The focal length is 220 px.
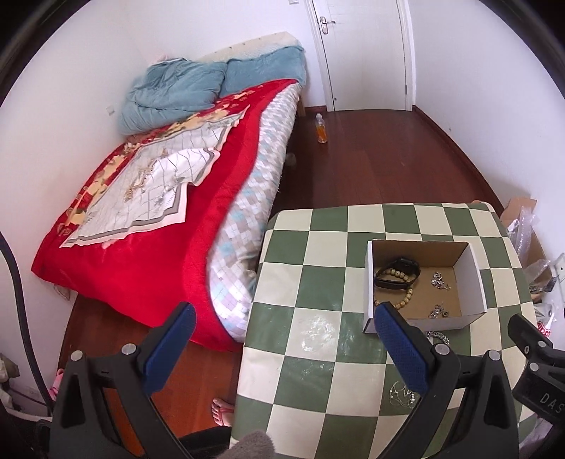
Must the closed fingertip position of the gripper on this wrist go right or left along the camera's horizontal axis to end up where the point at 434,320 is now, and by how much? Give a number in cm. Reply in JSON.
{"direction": "right", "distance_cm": 18.5}

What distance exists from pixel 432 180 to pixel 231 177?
3.750 ft

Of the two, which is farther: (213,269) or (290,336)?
(213,269)

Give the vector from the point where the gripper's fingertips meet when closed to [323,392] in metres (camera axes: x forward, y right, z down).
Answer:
(0.107, 0.054, 0.174)

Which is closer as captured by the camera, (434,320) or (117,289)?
(434,320)

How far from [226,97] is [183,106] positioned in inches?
13.73

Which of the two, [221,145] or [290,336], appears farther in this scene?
[221,145]

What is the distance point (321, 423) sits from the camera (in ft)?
0.685

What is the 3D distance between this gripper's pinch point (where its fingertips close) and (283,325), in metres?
0.209

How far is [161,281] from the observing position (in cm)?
37.5

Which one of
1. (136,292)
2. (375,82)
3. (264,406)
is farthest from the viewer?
(375,82)

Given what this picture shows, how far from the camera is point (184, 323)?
92 millimetres

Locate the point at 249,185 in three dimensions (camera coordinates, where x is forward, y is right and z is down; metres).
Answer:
(0.542, -0.088, -0.138)

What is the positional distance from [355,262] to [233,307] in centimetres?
23.3

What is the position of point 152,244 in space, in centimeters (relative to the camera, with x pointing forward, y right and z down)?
(41.1, -28.8, 1.2)

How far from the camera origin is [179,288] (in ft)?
1.195

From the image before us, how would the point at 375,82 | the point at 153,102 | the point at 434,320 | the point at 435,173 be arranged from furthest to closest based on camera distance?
the point at 375,82
the point at 153,102
the point at 435,173
the point at 434,320

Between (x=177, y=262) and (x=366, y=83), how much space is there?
2188mm

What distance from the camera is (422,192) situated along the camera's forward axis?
990 millimetres

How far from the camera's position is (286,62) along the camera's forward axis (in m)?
1.331

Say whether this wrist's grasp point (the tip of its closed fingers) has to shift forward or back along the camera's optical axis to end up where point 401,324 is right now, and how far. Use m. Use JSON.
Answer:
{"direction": "back", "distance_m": 0.048}

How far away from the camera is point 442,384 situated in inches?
1.73

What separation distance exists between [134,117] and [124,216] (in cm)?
133.5

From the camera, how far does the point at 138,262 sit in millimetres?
397

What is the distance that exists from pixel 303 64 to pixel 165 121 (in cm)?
120.8

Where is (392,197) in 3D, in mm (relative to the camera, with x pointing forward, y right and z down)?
(1013, 563, -216)

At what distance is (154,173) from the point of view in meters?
0.718
